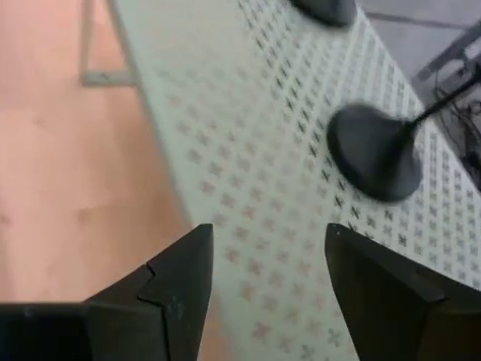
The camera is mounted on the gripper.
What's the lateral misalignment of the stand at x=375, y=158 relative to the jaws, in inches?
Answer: right: 2.6 in
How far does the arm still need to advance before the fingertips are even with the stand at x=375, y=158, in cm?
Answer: 7.8 cm
